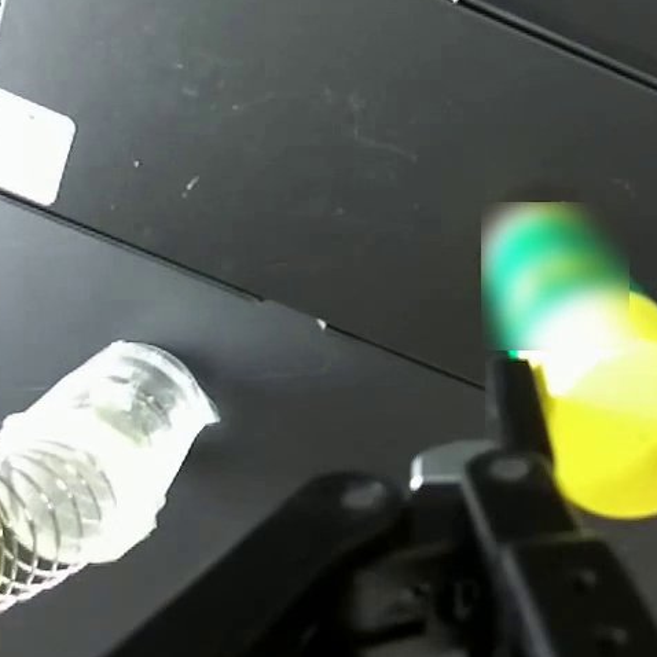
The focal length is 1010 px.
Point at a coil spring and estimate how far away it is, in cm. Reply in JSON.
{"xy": [41, 509], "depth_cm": 28.7}
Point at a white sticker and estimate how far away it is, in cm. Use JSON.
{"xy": [19, 142], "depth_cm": 27.4}
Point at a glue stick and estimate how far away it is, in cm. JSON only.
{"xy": [605, 373], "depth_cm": 16.0}
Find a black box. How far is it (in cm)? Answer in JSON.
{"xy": [353, 103], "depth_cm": 26.4}
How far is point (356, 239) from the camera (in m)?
0.28
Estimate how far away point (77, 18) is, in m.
0.26
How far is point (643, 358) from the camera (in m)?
0.16
